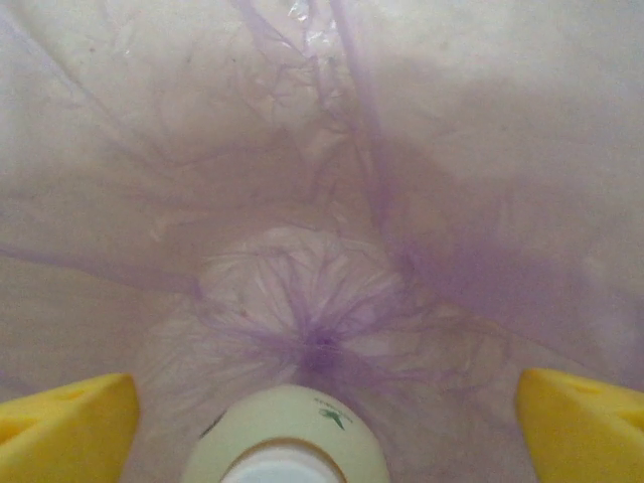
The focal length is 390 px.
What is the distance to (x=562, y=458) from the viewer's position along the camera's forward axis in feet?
0.26

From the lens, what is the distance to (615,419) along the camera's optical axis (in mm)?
67

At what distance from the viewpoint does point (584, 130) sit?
22.1 cm

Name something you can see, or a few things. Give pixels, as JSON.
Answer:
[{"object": "pink liner", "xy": [322, 201]}]

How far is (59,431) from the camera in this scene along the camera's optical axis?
0.222 ft

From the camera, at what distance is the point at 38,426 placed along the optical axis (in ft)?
0.22

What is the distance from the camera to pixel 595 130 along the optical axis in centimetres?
22.0

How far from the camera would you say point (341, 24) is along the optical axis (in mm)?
228

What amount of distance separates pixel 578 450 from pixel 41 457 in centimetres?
9.5

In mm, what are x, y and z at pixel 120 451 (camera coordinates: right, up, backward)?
(-46, -48, -88)

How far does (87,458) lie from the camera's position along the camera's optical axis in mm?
75

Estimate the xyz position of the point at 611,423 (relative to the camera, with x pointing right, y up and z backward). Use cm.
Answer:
(4.9, -3.1, -6.6)

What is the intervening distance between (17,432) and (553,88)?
10.67 inches

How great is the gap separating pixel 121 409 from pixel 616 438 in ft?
0.32

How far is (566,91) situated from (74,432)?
267 millimetres
